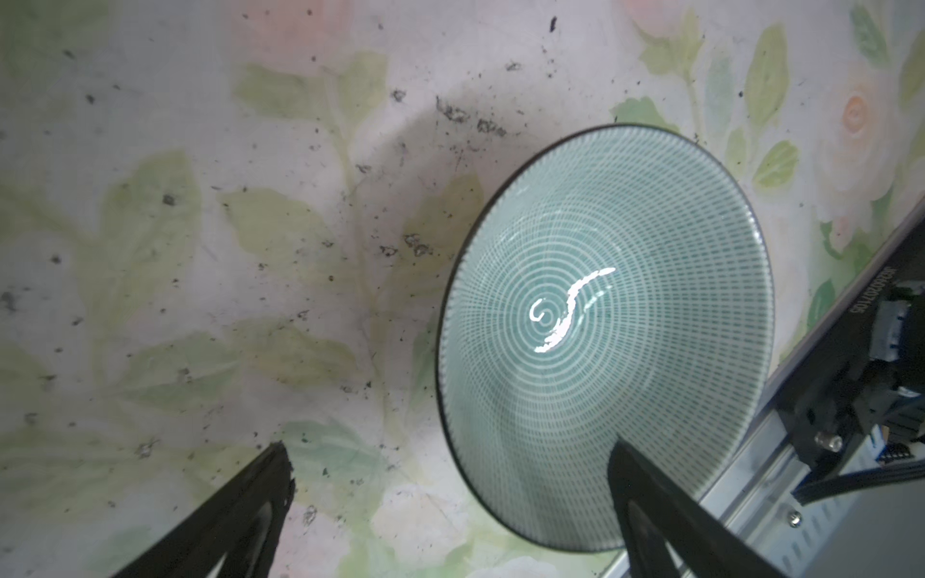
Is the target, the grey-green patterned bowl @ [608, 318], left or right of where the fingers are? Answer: right
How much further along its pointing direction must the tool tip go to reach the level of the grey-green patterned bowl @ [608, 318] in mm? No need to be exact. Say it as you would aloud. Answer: fifty-three millimetres
